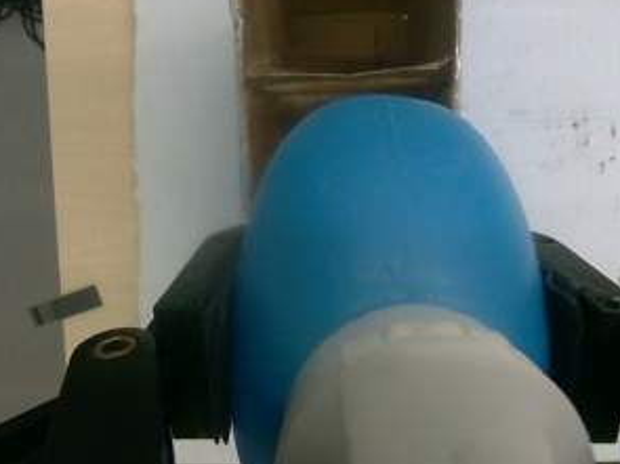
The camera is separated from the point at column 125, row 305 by 41.0 cm.
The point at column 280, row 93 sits 25.4 cm from the camera.
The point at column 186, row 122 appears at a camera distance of 38.6 cm.
